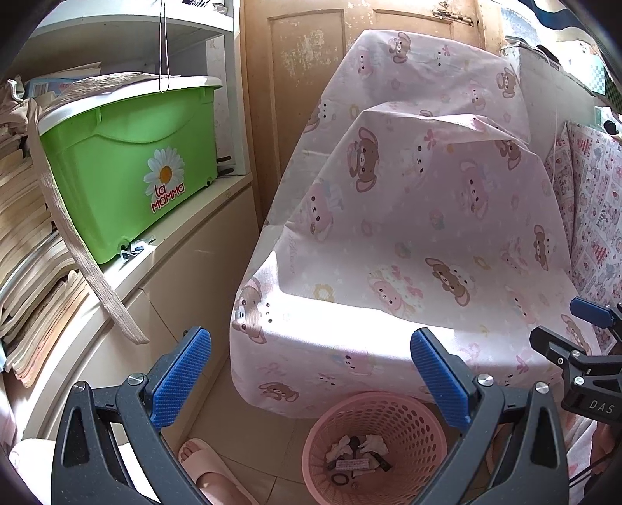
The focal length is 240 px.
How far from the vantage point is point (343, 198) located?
34.1 centimetres

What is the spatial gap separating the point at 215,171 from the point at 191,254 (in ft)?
0.801

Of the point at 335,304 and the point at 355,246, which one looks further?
the point at 355,246

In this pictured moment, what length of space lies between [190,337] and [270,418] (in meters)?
0.563

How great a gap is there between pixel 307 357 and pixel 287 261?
0.405 feet

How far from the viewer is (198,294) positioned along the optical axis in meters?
0.475

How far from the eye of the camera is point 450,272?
0.989 ft

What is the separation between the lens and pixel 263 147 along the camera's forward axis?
0.725 meters

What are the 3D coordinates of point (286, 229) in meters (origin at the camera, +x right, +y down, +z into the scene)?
(-0.032, -0.041, 0.327)

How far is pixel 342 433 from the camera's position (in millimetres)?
440

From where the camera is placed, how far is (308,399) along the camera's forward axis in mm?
386

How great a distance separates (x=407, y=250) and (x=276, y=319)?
0.223 metres

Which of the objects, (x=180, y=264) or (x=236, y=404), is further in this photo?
(x=236, y=404)

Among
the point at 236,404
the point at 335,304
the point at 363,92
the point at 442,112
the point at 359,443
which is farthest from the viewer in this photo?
the point at 236,404

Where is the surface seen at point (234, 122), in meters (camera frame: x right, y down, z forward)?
(-0.188, -0.346, 0.508)

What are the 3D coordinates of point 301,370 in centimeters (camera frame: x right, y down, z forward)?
(-1.2, 15.5, 30.9)

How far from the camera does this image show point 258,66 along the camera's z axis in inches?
21.50

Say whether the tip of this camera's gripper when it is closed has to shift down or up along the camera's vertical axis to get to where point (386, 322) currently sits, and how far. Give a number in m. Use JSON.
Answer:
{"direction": "down", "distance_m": 0.033}

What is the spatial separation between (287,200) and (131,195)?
0.279m

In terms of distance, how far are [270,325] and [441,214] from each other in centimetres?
29.5

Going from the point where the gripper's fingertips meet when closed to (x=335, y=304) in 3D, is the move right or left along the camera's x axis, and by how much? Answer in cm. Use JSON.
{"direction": "right", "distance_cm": 2.9}

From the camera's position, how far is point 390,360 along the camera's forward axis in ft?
0.685

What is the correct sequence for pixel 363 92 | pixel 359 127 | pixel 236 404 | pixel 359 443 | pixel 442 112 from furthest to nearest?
pixel 236 404 > pixel 359 443 > pixel 363 92 > pixel 442 112 > pixel 359 127

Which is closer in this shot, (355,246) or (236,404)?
(355,246)

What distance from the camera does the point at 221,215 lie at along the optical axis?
0.527 m

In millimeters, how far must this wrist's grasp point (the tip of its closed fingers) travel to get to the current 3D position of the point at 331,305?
139

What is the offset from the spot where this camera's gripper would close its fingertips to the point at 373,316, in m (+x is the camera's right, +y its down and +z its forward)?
(0.071, 0.027, 0.121)
